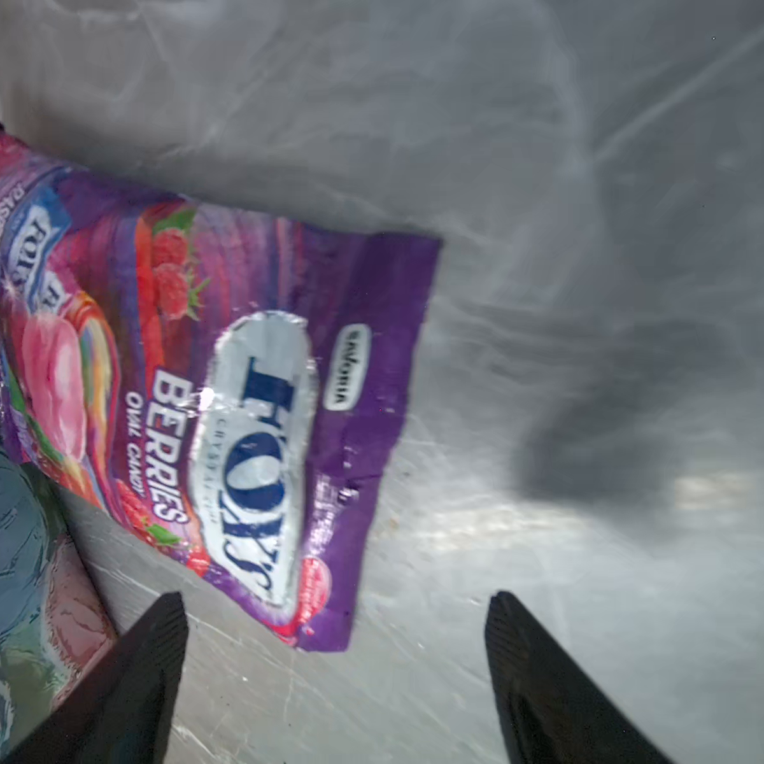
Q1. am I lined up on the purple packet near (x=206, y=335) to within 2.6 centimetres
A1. No.

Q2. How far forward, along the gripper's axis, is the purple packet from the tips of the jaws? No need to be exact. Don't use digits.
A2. Four centimetres.

